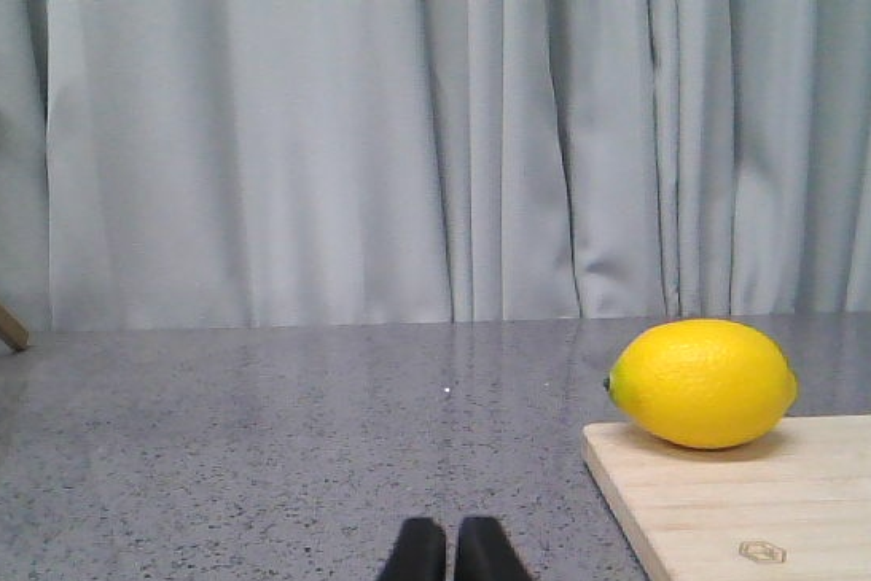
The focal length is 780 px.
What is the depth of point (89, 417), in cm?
50.9
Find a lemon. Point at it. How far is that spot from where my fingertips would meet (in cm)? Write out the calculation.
Where the fingertips would meet: pixel (448, 573), depth ≈ 11.6 cm
Lemon: pixel (707, 382), depth ≈ 36.7 cm
Forward = object depth - fingertip depth = 36.7 - 11.6 = 25.1 cm
Right of the fingertips ≈ 12.0 cm
Down from the fingertips ≈ -1.8 cm
Total distance = √(forward² + right² + down²) = √(25.1² + 12.0² + (-1.8)²) = 27.9 cm
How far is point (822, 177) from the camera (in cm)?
73.8
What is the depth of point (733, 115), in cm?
71.8
